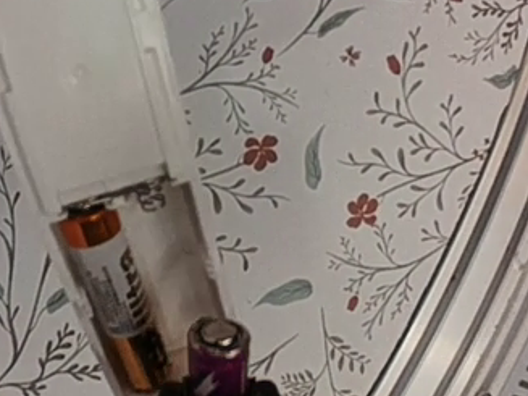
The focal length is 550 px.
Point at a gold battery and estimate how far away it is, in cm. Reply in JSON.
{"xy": [94, 236], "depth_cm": 8.9}
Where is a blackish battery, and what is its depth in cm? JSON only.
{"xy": [218, 341], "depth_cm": 8.2}
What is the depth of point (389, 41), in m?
0.285
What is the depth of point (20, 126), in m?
0.080
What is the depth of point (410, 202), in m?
0.282
